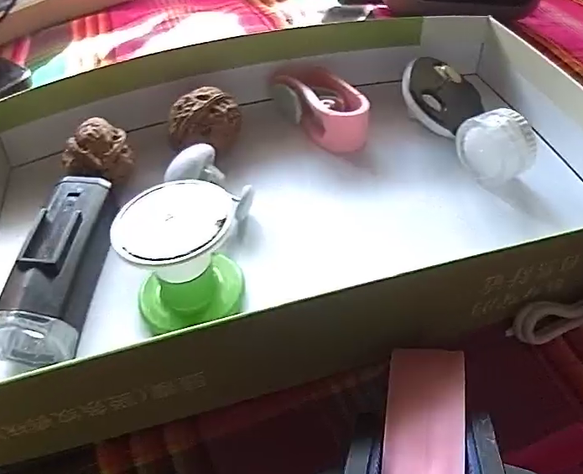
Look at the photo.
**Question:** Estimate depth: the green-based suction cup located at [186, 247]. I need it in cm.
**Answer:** 12.6 centimeters.

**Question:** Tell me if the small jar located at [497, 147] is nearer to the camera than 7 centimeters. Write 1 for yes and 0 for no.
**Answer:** 0

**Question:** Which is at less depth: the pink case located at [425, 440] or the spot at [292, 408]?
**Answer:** The pink case located at [425, 440].

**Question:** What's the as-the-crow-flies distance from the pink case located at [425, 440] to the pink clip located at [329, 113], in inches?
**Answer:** 5.2 inches.

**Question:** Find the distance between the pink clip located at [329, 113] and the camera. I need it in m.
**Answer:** 0.194 meters.

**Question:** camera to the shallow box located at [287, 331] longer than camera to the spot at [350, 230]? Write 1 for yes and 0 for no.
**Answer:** 0

